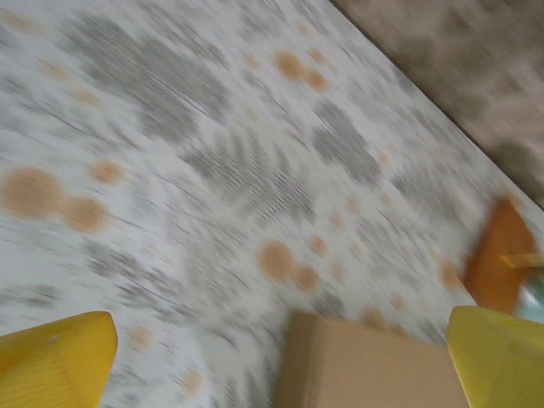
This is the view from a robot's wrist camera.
From where this photo was taken, how far away is pixel (201, 382), in inches? Roughly is fine. Answer in JSON.
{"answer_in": 11}
Report the depth value at pixel (139, 19). In inches, please. Roughly is fine. Answer in JSON.
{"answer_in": 13}
quick q: pixel (268, 210) under 20 in from the cam? Answer in JSON.
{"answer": true}
Find the distance between pixel (368, 333) and the camera. In inches, please. Roughly is fine. Answer in JSON.
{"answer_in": 12}
Pixel (467, 86) and pixel (259, 247): which one is nearer to the camera? Answer in JSON.
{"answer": "pixel (259, 247)"}
Judge whether pixel (145, 106) lies more than 30 in away from the camera. Answer in JSON.
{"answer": false}
